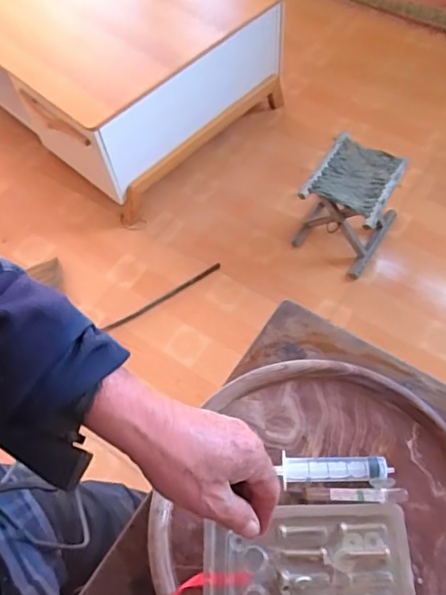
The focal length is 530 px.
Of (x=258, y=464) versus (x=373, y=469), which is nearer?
(x=258, y=464)

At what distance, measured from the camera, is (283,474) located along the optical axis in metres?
0.49

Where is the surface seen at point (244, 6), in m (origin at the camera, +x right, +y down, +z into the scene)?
(0.061, -0.842, 1.537)

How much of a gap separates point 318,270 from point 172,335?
18.74 inches

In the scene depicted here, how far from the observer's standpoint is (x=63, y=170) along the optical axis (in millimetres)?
1774

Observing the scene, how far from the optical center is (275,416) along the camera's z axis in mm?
536

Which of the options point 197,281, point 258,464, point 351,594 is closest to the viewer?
point 258,464

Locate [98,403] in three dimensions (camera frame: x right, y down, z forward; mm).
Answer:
(-82, 70, 356)

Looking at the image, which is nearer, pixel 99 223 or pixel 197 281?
pixel 197 281

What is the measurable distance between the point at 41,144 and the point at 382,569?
66.04 inches

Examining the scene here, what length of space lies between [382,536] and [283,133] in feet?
5.15

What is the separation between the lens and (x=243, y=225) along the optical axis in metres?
1.68

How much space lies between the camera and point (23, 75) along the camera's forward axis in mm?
1436

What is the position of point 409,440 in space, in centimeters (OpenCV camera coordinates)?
(18.2, 14.0, 51.3)

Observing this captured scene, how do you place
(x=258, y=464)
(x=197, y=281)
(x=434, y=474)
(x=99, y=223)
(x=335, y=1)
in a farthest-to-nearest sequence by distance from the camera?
(x=335, y=1), (x=99, y=223), (x=197, y=281), (x=434, y=474), (x=258, y=464)

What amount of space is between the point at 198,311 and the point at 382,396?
1.04 meters

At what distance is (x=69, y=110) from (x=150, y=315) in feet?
1.94

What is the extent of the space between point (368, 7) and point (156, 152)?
1224 millimetres

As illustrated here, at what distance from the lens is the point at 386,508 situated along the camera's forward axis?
0.47 meters

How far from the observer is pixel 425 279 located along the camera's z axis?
1.57m

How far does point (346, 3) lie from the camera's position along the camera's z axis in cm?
212.0

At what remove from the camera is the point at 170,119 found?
4.891 feet

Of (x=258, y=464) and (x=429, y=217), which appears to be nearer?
(x=258, y=464)
